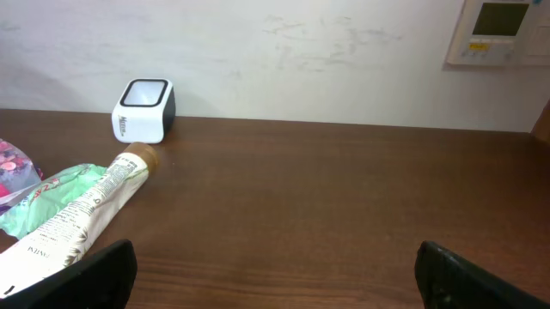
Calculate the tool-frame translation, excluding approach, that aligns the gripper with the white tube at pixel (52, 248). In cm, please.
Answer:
21.0 centimeters left; 12.0 centimeters down.
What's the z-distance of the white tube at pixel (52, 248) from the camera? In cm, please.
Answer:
About 26.2 centimeters.
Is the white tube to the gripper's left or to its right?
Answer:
Left.
